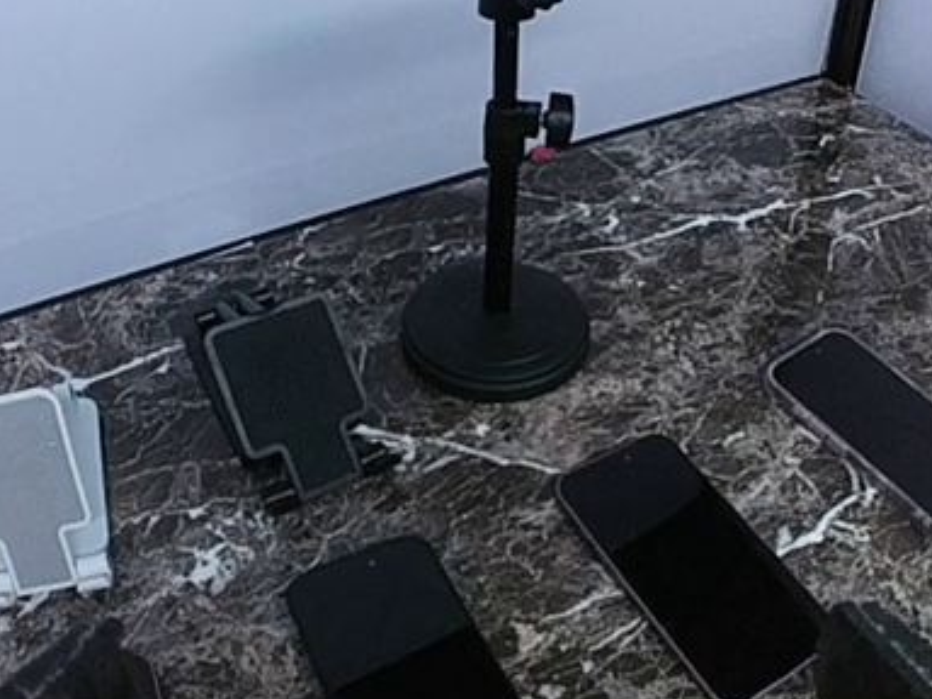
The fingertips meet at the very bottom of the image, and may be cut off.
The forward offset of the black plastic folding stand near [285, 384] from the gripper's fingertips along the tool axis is 26.9 cm.
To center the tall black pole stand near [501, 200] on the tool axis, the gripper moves 1.5 cm right and 7.8 cm down.
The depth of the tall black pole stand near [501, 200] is 44.1 cm.
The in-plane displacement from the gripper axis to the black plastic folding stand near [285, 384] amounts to 9.1 cm left and 14.3 cm down.
